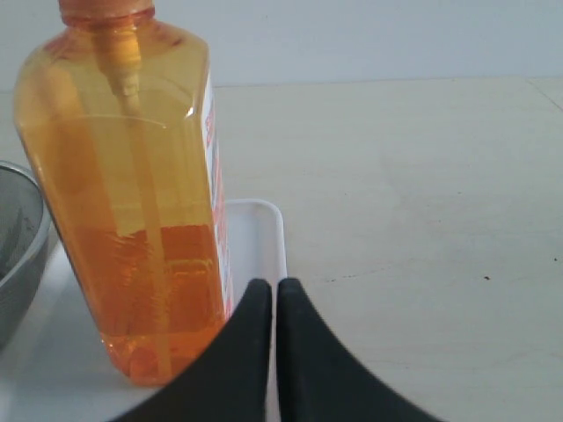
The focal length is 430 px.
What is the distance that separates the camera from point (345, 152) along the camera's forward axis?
506 millimetres

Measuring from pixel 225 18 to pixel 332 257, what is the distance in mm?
393

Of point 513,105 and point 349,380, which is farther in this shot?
point 513,105

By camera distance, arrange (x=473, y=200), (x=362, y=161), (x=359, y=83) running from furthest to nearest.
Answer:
(x=359, y=83), (x=362, y=161), (x=473, y=200)

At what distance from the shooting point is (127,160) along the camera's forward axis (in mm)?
181

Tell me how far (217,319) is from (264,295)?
15.6 cm

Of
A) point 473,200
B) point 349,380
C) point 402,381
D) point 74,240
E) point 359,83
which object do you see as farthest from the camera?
point 359,83

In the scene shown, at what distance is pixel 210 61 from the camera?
25.07 inches

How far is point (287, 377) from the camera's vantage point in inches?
3.15

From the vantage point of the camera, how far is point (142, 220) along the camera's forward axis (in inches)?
7.82

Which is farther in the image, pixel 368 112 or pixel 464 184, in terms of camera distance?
pixel 368 112

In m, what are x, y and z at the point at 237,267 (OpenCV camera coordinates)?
(-0.035, 0.061, 0.361)

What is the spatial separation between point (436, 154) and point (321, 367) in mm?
461

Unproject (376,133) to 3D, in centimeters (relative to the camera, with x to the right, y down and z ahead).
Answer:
(11.9, -7.6, 54.0)

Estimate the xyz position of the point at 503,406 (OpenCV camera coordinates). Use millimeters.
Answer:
(135, 129, 265)

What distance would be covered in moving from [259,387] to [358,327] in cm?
26.0

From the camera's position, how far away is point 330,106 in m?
0.605

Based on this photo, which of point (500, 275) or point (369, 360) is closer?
point (369, 360)

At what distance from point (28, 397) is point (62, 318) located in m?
0.061

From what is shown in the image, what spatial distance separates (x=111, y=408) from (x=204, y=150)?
0.186 m

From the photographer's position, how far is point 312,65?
0.647m

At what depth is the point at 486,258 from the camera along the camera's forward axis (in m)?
0.364

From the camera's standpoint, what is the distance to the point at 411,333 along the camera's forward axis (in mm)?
308
